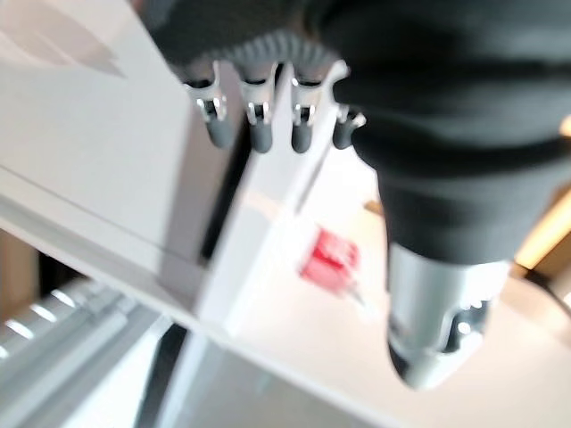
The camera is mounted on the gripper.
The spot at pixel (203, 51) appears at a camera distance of 8 cm.
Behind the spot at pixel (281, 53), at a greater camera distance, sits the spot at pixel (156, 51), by 17 cm.
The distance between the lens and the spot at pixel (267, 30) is 6 cm.
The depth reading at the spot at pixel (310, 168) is 23 cm.
